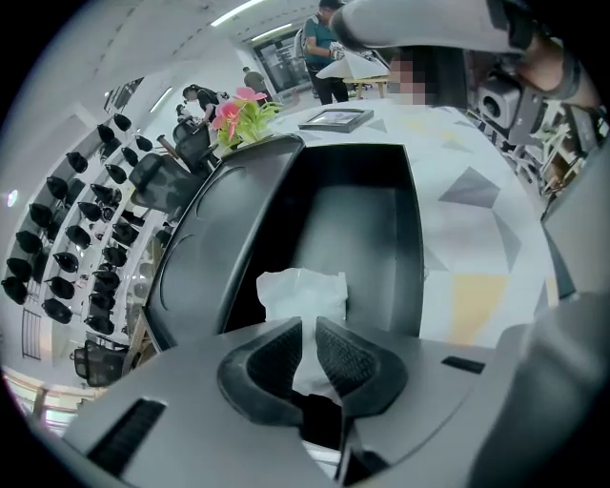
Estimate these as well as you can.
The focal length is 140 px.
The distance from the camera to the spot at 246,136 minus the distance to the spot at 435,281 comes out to 0.08 meters.
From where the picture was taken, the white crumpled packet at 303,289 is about 0.11 meters away.
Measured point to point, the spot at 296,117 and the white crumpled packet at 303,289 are 0.53 meters apart.
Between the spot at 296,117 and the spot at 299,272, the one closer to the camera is the spot at 299,272.
